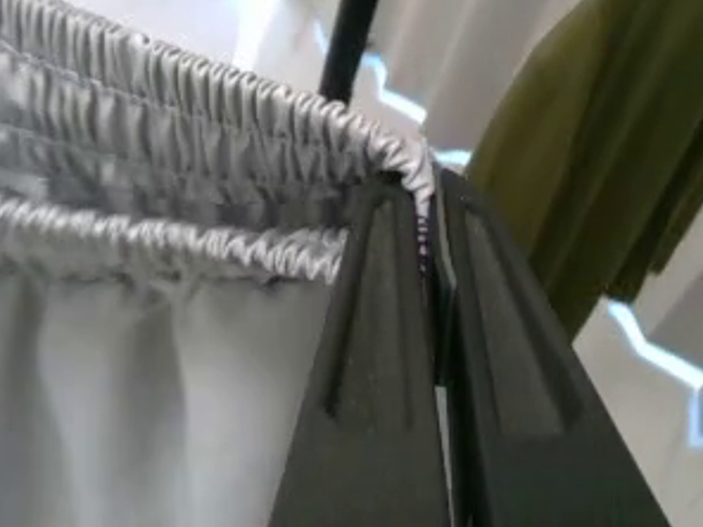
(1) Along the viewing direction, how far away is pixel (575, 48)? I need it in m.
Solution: 0.50 m
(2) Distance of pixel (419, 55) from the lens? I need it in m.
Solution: 1.75 m
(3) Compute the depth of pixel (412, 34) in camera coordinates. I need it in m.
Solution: 1.74 m
